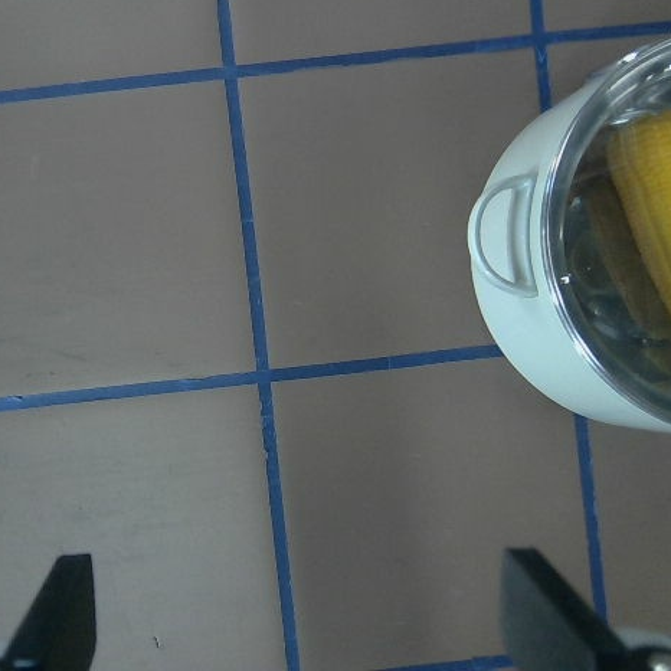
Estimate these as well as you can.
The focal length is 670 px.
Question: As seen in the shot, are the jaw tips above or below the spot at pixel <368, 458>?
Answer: In the shot, the jaw tips are below the spot at pixel <368, 458>.

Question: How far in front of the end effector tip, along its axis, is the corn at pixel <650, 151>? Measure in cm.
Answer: Something like 27.8 centimeters.

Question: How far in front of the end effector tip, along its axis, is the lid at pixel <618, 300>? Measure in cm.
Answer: Something like 30.5 centimeters.

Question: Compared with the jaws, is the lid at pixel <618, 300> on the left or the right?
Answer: I'm going with right.

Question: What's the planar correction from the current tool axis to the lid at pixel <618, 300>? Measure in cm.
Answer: Shift 24.9 centimeters right and 4.4 centimeters up.

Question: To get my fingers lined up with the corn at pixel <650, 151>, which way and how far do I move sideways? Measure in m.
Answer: Approximately 0.249 meters right.

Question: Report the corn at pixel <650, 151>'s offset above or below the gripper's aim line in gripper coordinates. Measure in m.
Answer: Move 0.141 meters up.

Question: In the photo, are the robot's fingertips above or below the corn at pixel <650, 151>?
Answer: In the photo, the robot's fingertips are below the corn at pixel <650, 151>.

